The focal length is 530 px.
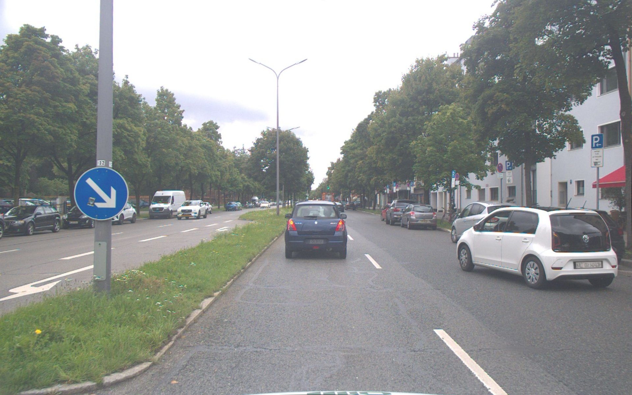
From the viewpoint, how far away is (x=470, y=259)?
11870 mm

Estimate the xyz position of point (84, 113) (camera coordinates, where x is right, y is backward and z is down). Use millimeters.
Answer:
(-14622, -32874, -4788)

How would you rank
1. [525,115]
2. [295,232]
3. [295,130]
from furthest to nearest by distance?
[295,130] → [525,115] → [295,232]

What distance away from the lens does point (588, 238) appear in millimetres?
9299

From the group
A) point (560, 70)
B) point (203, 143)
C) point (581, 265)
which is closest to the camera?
point (581, 265)

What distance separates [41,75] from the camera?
29.5 metres

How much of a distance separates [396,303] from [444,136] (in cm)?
2634

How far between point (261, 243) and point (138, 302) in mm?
10286

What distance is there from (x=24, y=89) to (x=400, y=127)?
23970 mm

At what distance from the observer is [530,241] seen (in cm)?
996

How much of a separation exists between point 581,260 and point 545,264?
591 millimetres

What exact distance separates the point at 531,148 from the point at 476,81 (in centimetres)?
403

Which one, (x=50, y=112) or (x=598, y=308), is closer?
(x=598, y=308)

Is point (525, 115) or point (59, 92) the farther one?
point (59, 92)

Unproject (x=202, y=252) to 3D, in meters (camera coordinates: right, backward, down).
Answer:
(-2.77, -12.38, 1.30)

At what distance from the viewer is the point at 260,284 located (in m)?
9.72

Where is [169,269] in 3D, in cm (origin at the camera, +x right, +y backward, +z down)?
(-259, -905, 122)

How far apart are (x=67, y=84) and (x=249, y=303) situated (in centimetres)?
2890

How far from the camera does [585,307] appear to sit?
26.7ft

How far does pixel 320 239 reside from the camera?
13.4 m

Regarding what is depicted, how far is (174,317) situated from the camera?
5989 millimetres

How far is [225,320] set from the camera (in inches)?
262

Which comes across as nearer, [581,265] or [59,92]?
[581,265]
